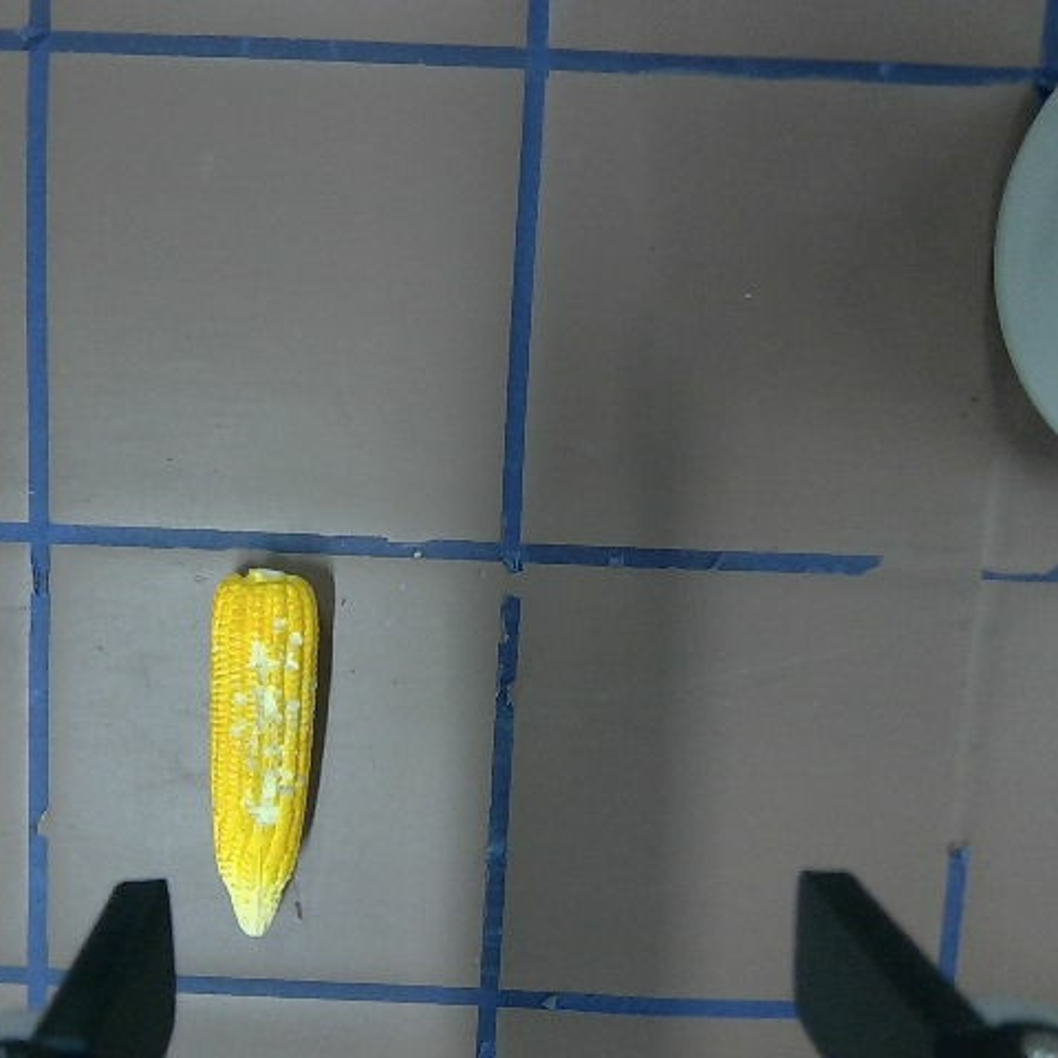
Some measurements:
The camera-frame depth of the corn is 481mm.
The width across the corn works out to 49mm.
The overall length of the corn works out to 184mm.
